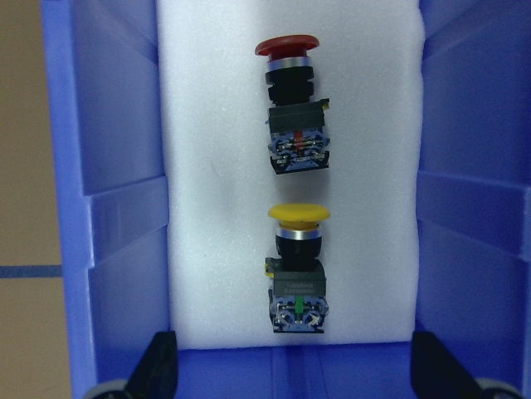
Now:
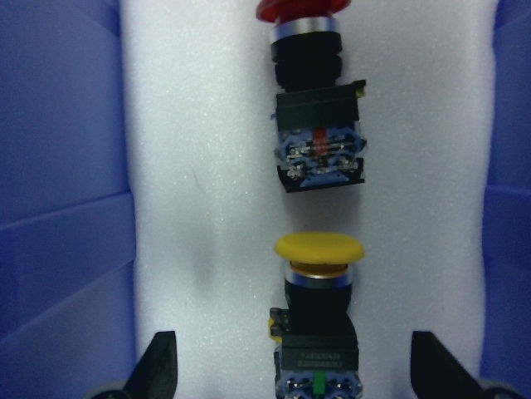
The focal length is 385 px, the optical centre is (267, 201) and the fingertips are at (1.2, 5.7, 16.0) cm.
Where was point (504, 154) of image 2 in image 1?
[430, 148]
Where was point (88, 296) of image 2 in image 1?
[136, 249]
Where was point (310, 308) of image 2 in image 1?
[292, 253]
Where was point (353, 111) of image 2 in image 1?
[321, 120]
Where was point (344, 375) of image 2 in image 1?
[316, 299]
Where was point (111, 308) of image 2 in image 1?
[153, 257]
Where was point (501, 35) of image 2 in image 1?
[427, 64]
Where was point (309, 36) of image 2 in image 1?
[291, 70]
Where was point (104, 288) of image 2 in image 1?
[147, 244]
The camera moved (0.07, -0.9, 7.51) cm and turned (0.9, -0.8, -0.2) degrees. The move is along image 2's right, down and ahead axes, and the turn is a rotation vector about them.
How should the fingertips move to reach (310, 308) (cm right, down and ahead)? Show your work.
Match in image 1: (292, 253)
Lens distortion: small
With the camera's turn undone = (292, 253) rotated by (-0.9, 0.8, 0.2) degrees = (297, 259)
Disparity in y = 259 - 308 = -49 px
Pixels from centre = 259 - 201 = 58 px
Depth = (focal length * move down - pixels from centre * move ahead) / disparity = (385 * (-0.9) - 58 * 7.51) / (-49) = (-346.5 - 435.58) / (-49) = -782.08 / (-49) = 16.0 cm
Right of the camera = (x - centre x) * depth / focal length = (310 - 267) * 16.0 / 385 = 1.8 cm
Down from the camera = (y - centre y) * depth / focal length = (308 - 201) * 16.0 / 385 = 4.4 cm
Offset = (right, down, depth) - fingertips = (1.8, 4.4, 16.0) - (1.2, 5.7, 16.0) = (0.6, -1.3, 0.0) cm
Would closing now pinch that exact spot? maybe
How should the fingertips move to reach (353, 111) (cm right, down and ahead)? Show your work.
Match in image 1: (321, 120)
Lens distortion: small, but the shift is too small to rely on once the turn is undone
Depth by eye ≈ 15.1 cm
Right of the camera = (x - centre x) * depth / focal length = (353 - 267) * 15.1 / 385 = 3.4 cm
Down from the camera = (y - centre y) * depth / focal length = (111 - 201) * 15.1 / 385 = -3.5 cm
Offset = (right, down, depth) - fingertips = (3.4, -3.5, 15.1) - (1.2, 5.7, 16.0) = (2.2, -9.2, -0.9) cm
Would closing now pinch that exact spot? no
